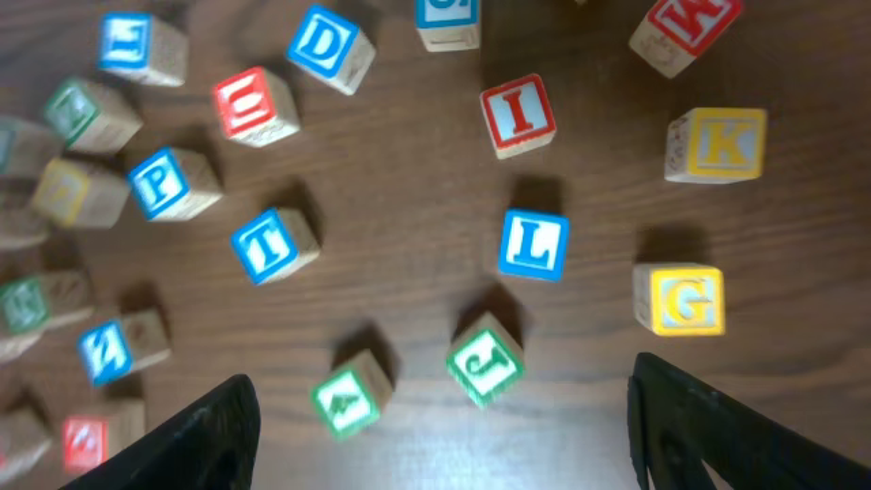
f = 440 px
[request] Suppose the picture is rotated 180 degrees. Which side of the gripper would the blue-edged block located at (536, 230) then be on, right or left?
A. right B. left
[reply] B.
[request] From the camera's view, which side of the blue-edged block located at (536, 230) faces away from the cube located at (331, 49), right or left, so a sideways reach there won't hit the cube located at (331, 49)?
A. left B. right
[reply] B.
